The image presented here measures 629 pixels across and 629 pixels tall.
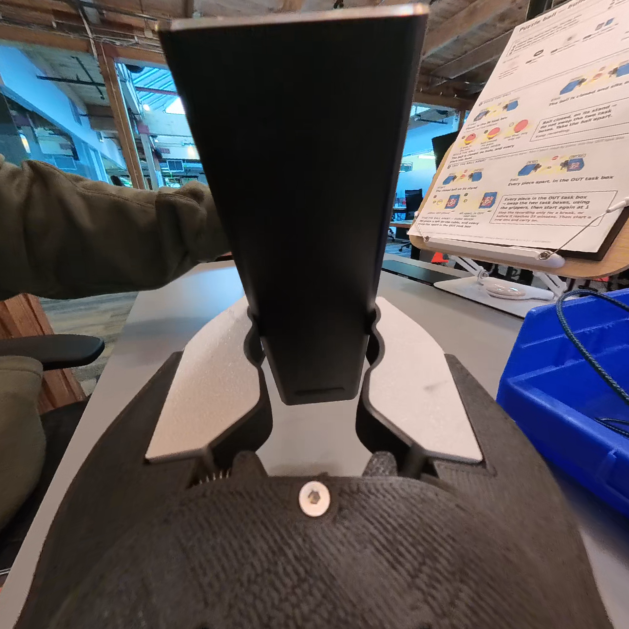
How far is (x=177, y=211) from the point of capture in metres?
0.319

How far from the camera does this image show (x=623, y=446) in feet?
0.456

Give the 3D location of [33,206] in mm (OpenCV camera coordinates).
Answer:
(-296, -114, 279)

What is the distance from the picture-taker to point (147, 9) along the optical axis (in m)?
3.730

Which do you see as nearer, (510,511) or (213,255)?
(510,511)

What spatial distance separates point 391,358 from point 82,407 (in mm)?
426

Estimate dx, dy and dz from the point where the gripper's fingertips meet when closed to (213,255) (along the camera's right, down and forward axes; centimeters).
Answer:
(-13.9, -7.3, 21.8)

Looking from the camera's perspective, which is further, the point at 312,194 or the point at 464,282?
the point at 464,282

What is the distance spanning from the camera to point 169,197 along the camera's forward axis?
31.5cm

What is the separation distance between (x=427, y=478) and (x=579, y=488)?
0.194 m

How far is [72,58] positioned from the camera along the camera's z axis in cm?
434.6

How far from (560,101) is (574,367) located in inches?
16.78

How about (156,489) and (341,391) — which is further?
(341,391)

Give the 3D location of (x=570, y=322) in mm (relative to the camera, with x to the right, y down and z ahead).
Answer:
(189, 6, 195)

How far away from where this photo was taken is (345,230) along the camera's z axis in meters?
0.082

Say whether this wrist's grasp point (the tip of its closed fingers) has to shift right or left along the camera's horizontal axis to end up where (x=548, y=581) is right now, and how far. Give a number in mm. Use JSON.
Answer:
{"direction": "right", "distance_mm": 38}

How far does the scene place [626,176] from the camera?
1.013 feet

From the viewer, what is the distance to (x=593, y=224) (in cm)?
31.9

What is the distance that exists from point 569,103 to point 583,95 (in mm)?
15

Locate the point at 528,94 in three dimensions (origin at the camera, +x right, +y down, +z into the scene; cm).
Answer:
(35.1, -36.1, 43.3)

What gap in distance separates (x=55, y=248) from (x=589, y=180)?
0.645m

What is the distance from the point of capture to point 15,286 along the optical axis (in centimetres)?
30.2

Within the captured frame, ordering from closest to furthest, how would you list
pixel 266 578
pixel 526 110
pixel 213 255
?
pixel 266 578 → pixel 213 255 → pixel 526 110

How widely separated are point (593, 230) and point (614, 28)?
31.2 centimetres

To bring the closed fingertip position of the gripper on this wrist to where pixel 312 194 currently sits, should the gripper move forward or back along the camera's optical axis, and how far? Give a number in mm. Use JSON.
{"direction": "back", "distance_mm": 71}

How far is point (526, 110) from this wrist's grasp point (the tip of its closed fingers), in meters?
0.547

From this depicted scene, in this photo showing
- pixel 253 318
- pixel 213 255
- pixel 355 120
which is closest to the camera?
pixel 355 120
